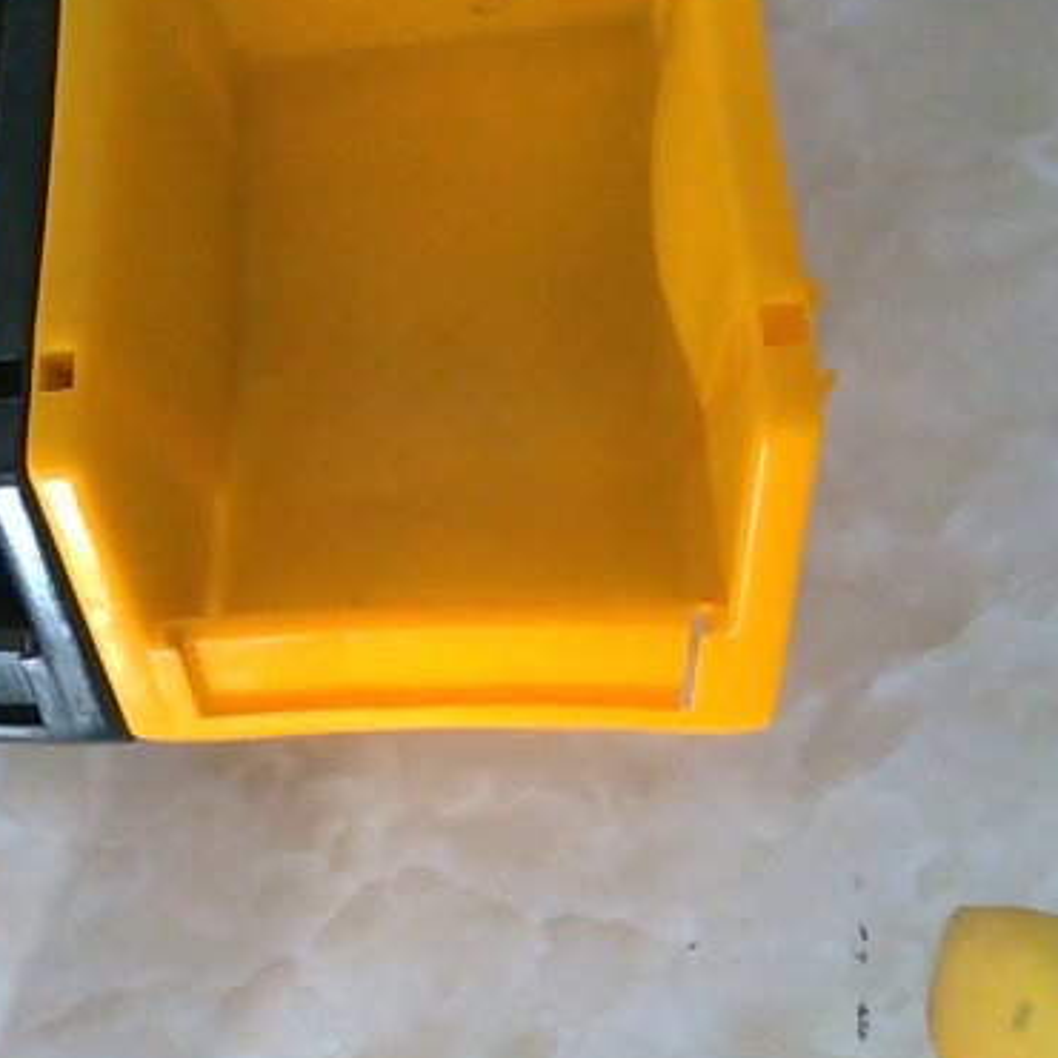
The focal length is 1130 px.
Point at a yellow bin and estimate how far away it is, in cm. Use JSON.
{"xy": [433, 673], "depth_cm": 20.3}
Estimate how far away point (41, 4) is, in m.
0.201
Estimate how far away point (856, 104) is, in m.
0.255
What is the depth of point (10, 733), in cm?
22.0
